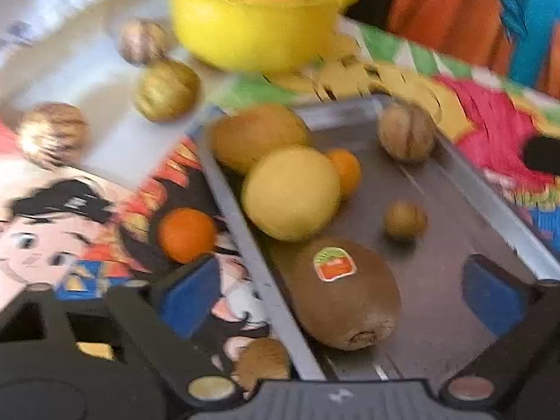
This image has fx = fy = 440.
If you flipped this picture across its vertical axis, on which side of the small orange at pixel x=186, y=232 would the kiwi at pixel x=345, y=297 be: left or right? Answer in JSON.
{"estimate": "left"}
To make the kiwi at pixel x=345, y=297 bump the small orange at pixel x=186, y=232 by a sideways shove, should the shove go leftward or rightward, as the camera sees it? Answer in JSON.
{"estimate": "leftward"}
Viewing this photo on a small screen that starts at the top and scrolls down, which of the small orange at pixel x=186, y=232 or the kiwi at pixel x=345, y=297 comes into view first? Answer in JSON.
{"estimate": "the small orange"}
